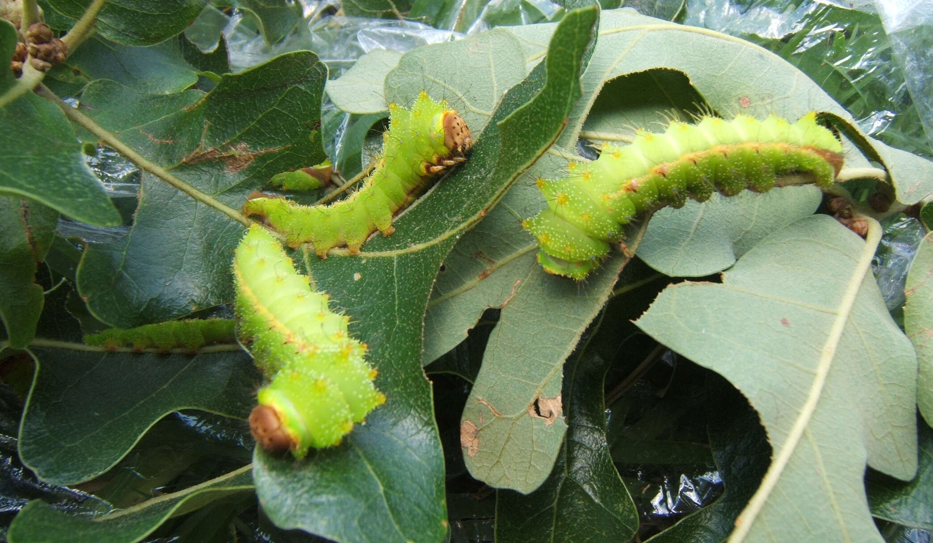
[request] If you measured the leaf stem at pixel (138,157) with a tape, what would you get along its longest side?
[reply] The longest visible dimension of the leaf stem at pixel (138,157) is 4.2 cm.
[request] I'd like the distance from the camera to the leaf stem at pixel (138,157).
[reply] Measured from the camera, the leaf stem at pixel (138,157) is 11.9 cm away.
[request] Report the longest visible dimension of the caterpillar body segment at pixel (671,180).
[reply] In the real world, the longest dimension of the caterpillar body segment at pixel (671,180) is about 5.0 cm.
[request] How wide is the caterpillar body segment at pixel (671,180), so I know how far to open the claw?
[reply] The real-world width of the caterpillar body segment at pixel (671,180) is close to 1.2 cm.
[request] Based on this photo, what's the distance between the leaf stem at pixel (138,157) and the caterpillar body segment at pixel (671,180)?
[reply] The distance separating the leaf stem at pixel (138,157) and the caterpillar body segment at pixel (671,180) is roughly 8.7 cm.
